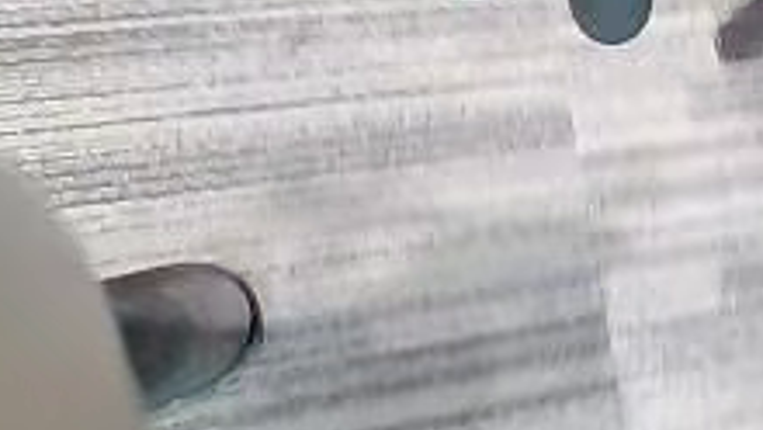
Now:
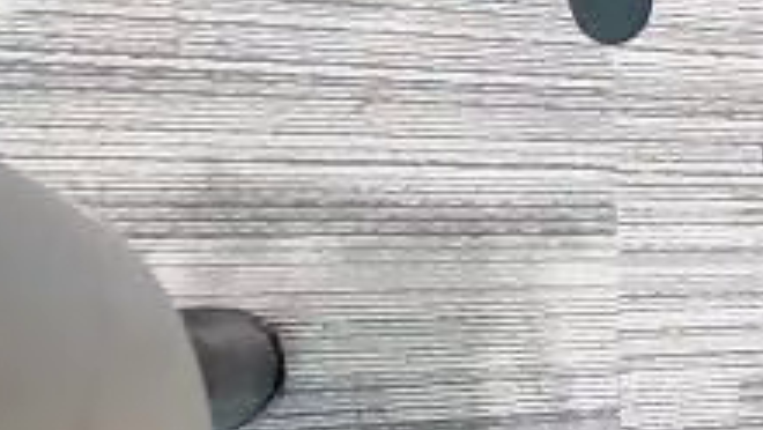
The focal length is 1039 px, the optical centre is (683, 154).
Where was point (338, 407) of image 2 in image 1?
[318, 345]
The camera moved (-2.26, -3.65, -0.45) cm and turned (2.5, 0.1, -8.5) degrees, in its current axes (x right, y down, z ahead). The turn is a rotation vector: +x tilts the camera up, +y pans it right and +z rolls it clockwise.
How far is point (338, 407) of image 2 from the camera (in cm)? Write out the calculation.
Match in image 1: (318, 345)
Lens distortion: small
Corrected for the turn = (318, 345) rotated by (-2.5, -0.1, 8.5) degrees = (285, 335)
Disparity in y = 335 - 407 = -72 px
Pixels from centre = 335 - 154 = 181 px
Depth = (focal length · move down - pixels from centre · move ahead) / disparity = (1039 · (-3.65) - 181 · (-0.45)) / (-72) = (-3792.35 - (-81.45)) / (-72) = -3710.9 / (-72) = 51.5 cm
